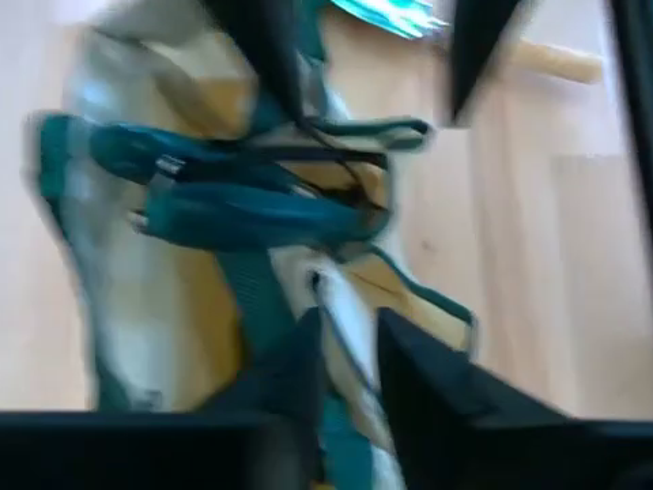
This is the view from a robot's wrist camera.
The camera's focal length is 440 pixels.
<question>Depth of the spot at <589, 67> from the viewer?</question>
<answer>The camera is 254 millimetres from the spot at <589, 67>.</answer>
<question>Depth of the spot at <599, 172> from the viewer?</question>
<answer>The camera is 268 millimetres from the spot at <599, 172>.</answer>
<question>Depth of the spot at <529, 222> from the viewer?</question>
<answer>The camera is 261 millimetres from the spot at <529, 222>.</answer>
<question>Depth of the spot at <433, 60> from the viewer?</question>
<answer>The camera is 283 millimetres from the spot at <433, 60>.</answer>
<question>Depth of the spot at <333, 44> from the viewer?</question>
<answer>The camera is 285 millimetres from the spot at <333, 44>.</answer>
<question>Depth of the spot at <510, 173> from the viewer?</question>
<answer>The camera is 267 millimetres from the spot at <510, 173>.</answer>
